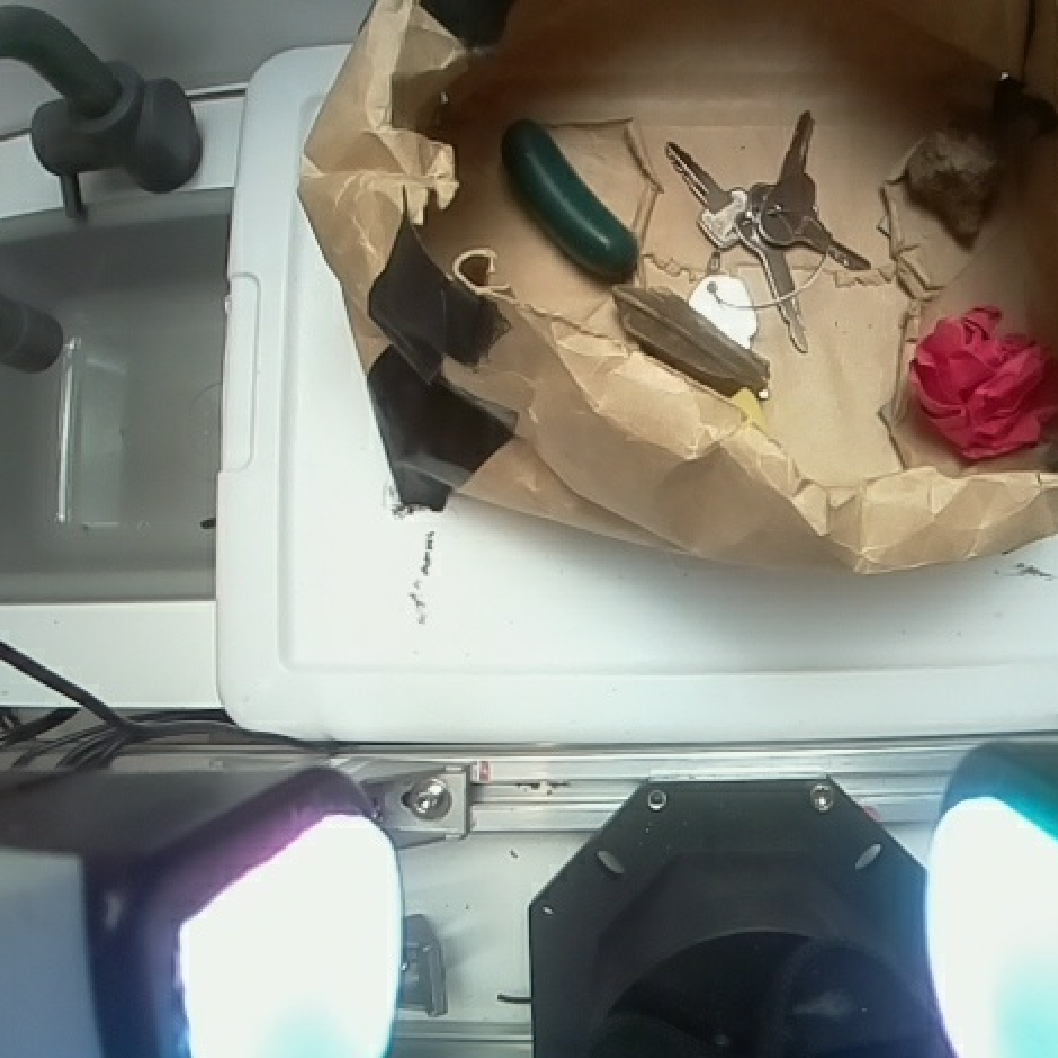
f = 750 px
The true width of the pickle seen at column 570, row 199 is 2.3 centimetres.
The object referred to as the pickle seen at column 570, row 199 is roughly 7.5 centimetres long.
The keys seen at column 761, row 221 appears at a camera distance of 29.6 centimetres.
